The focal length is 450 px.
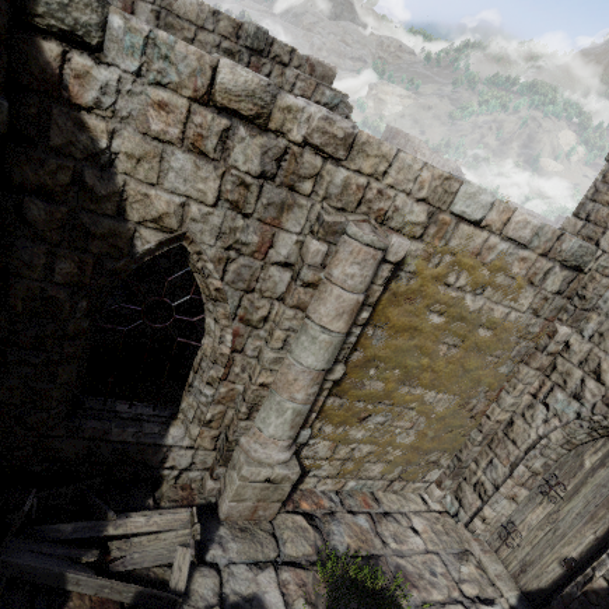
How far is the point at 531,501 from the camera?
8.41 meters

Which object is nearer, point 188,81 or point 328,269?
point 188,81

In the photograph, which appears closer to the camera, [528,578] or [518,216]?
[518,216]

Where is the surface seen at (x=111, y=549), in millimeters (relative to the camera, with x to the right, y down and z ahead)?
(-2623, 3323, 5673)

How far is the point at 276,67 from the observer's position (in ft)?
28.7

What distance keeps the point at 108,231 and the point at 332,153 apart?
2713 millimetres

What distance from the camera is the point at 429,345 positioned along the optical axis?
755cm

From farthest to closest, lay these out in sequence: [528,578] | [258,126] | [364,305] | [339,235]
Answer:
[528,578], [364,305], [339,235], [258,126]

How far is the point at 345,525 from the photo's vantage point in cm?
794

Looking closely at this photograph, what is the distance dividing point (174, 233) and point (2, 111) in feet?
6.20

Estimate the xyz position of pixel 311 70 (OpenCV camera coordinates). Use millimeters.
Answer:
(115, -4337, 8989)

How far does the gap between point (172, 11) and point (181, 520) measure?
314 inches

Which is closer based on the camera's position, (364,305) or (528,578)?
(364,305)

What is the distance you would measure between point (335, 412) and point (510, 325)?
3444mm

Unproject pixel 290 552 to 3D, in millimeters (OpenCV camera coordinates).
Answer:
(-232, 4054, 6903)

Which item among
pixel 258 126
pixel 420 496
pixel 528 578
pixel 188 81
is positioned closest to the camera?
pixel 188 81

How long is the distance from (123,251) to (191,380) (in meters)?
2.33

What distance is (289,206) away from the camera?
5640 millimetres

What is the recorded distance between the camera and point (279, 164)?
5.37 m

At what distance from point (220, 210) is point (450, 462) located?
7450 millimetres

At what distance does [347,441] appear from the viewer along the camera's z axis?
8080mm

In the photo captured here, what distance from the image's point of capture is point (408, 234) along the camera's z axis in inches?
251

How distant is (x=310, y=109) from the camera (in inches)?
205
